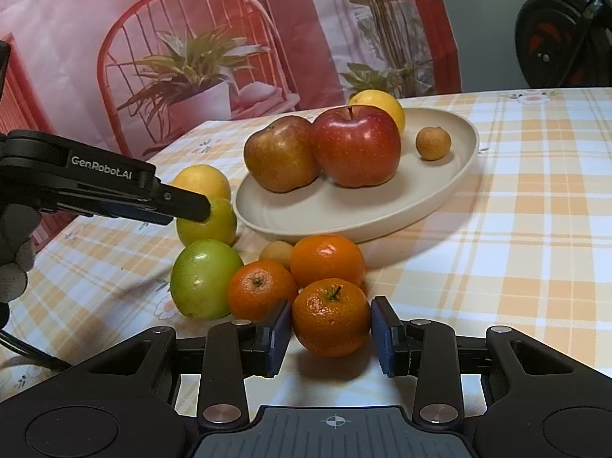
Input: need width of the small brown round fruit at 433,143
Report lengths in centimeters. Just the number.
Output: 2.9
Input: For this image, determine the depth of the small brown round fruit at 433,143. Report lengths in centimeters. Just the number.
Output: 27.3
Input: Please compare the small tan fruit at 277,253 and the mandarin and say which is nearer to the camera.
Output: mandarin
